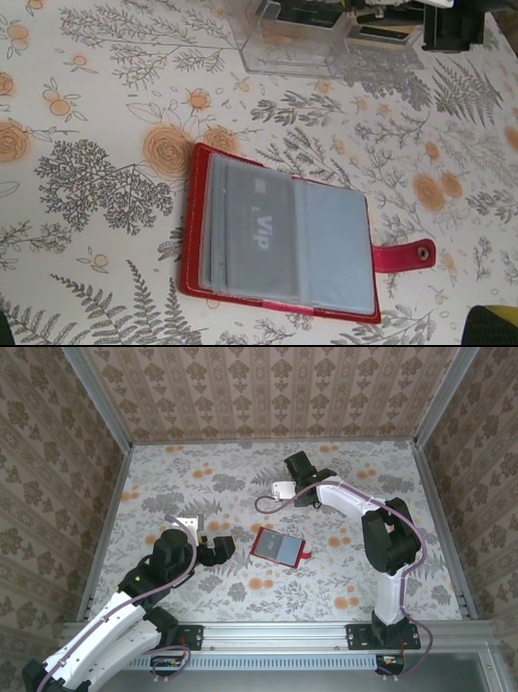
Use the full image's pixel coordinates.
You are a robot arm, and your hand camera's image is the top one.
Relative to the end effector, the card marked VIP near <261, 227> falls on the right.
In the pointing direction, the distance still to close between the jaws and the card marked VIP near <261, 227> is 7.7 in.
